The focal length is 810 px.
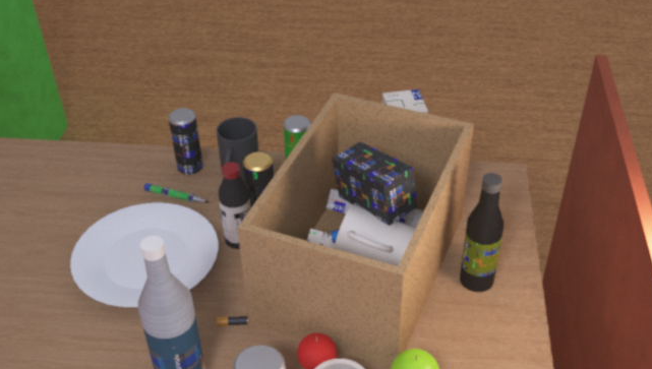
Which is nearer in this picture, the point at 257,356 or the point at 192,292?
the point at 257,356

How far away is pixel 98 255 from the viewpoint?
57.59 inches

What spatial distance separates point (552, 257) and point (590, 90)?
0.427 m

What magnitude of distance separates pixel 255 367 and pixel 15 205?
0.702 metres

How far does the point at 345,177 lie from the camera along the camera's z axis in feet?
4.284

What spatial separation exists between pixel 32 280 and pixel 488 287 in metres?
0.801

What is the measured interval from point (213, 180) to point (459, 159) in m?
0.536

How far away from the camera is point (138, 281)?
1.419 m

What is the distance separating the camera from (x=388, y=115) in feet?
4.711

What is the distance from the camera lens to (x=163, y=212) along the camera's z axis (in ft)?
5.043

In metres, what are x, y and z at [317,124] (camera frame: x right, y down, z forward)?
(-0.014, -0.103, 1.397)

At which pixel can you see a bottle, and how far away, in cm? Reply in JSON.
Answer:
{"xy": [170, 326], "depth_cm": 112.3}

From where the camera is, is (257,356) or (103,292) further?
(103,292)

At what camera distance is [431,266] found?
4.404 feet

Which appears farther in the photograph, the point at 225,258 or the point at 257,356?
the point at 225,258

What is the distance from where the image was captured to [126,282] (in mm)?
1418

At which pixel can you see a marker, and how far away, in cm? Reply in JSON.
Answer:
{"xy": [173, 193], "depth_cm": 158.0}

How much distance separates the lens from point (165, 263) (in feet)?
3.558

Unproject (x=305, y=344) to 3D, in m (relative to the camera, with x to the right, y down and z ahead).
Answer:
(-0.031, 0.247, 1.245)
